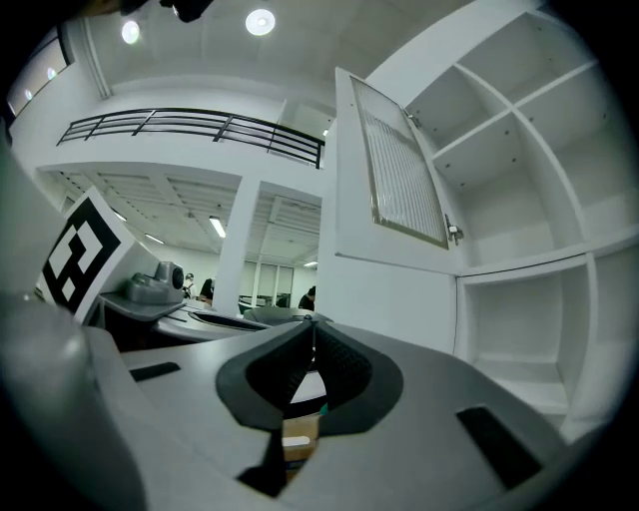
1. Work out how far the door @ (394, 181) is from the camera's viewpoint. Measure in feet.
~0.7 feet
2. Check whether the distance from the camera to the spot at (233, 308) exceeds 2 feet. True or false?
True
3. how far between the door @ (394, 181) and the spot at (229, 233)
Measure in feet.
~4.7 feet
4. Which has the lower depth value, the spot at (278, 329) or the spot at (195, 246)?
The spot at (278, 329)
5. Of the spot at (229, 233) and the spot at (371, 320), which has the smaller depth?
The spot at (371, 320)
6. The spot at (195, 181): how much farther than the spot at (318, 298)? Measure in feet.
~1.2 feet
